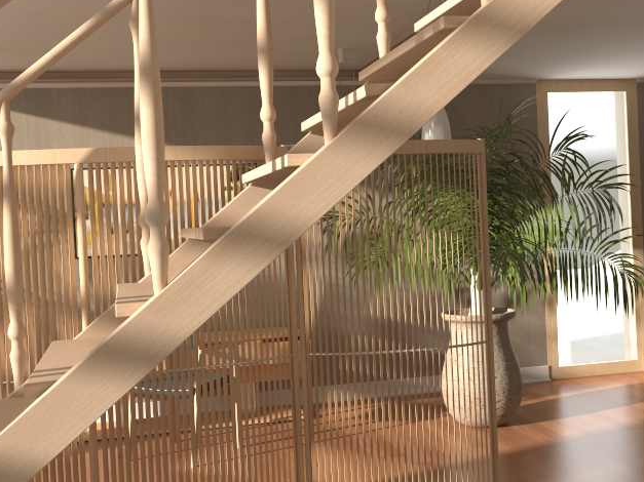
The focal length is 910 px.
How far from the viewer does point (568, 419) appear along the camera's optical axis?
583cm

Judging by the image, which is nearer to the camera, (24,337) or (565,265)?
(24,337)

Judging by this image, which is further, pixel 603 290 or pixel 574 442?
pixel 603 290

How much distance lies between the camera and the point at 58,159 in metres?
3.10

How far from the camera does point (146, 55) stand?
2.09 m

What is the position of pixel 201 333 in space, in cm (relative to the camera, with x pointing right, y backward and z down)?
(-42, -322, 33)

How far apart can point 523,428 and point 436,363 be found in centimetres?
142

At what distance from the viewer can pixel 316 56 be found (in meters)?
6.21

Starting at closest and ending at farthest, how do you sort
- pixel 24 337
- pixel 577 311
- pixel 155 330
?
pixel 155 330, pixel 24 337, pixel 577 311

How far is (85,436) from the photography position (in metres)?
5.98

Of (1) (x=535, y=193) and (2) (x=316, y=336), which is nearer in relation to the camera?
(1) (x=535, y=193)

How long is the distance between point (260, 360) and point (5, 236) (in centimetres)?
98

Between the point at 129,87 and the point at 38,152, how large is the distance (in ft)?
11.6

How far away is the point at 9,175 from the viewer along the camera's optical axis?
2923mm

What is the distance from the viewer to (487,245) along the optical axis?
3499 millimetres

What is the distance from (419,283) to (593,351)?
1.59m

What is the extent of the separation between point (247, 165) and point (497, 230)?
2.82 metres

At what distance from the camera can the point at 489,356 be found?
351cm

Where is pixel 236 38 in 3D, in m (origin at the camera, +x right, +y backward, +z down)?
(-0.51, -5.48, -1.22)

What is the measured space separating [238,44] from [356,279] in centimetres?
277

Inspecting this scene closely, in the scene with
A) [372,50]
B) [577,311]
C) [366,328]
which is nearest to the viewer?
[366,328]

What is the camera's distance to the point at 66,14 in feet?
15.5

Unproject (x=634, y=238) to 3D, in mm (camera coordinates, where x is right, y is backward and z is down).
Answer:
(2557, -7370, -21)
